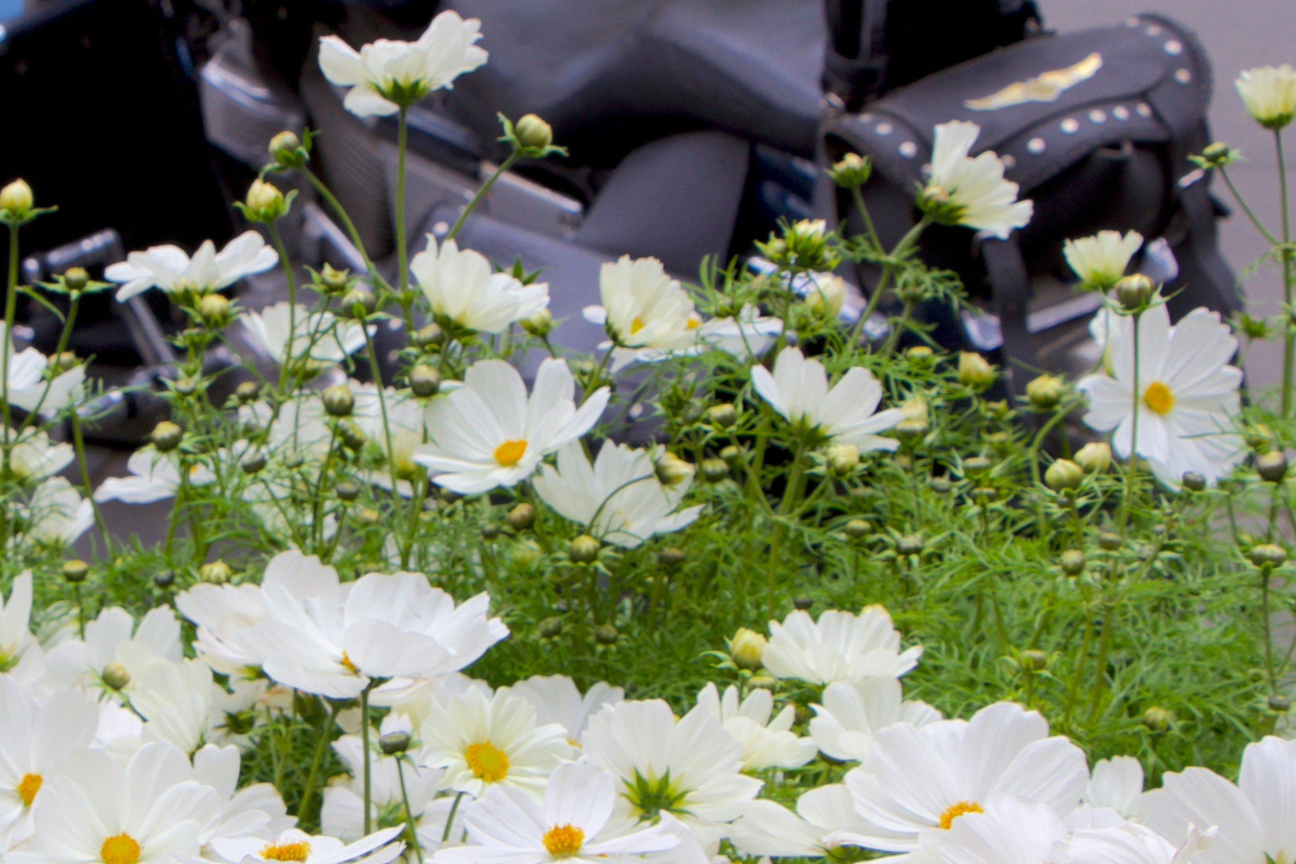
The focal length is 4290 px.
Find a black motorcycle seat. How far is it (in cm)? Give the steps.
Location: (638, 45)
Opposite edges: (445, 4), (819, 69)
Span in the image = sqrt((819 - 445)**2 + (69 - 4)**2) = 380 px
Real span ~ 39.0 cm
Distance = focal length * real span / span in the image = 4290 * 39.0 / 380 = 440.3 cm
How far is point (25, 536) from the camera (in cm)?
331.3
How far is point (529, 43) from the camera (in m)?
4.532
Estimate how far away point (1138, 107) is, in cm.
399.5
